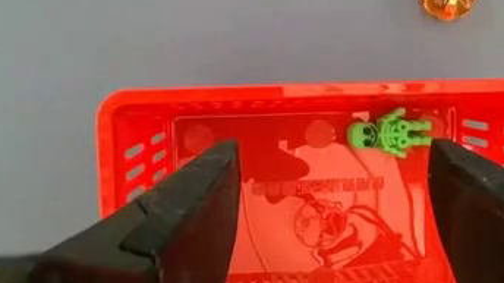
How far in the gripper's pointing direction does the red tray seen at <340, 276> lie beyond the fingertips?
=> 7 cm
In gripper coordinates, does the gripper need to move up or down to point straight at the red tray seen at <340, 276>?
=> down
